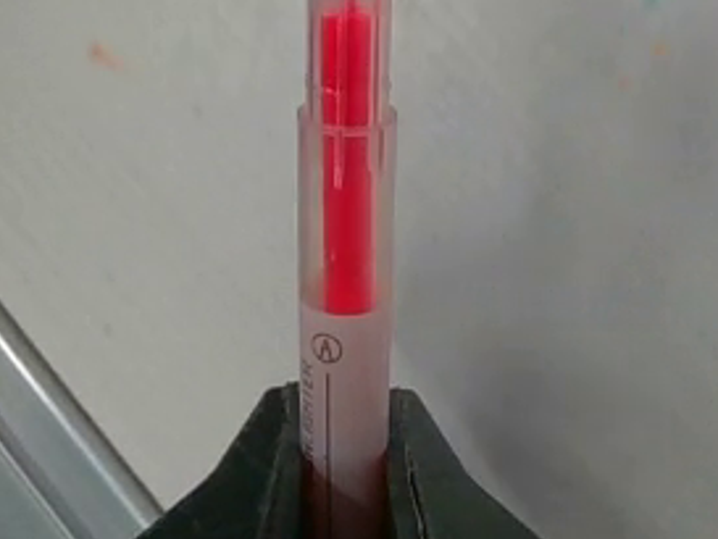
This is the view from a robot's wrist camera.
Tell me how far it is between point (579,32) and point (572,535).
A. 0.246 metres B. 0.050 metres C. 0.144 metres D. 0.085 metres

D.

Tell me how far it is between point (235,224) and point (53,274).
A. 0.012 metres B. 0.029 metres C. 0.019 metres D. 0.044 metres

D.

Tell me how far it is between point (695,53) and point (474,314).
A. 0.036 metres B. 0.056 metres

B.

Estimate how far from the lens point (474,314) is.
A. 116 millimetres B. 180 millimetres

B.

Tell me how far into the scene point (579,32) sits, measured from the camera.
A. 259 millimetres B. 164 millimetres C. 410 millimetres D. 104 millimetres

B.

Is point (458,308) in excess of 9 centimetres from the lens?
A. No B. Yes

B.

